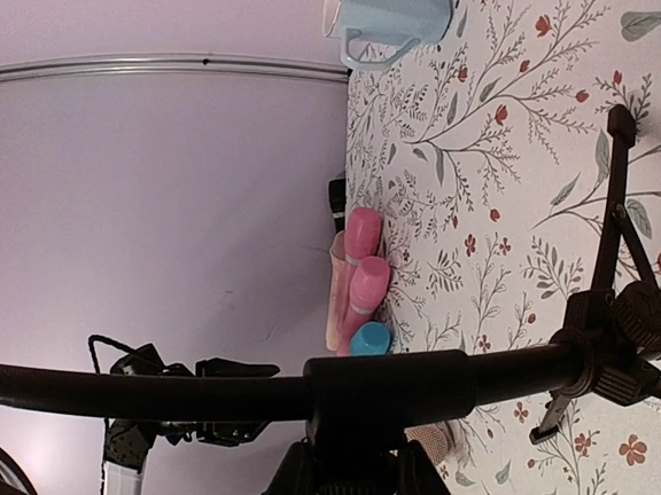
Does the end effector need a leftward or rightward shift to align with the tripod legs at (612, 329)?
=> right
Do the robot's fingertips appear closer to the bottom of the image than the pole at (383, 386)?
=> yes
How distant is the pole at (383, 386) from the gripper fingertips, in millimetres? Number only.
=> 26
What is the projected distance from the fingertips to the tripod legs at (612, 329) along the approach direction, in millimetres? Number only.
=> 24
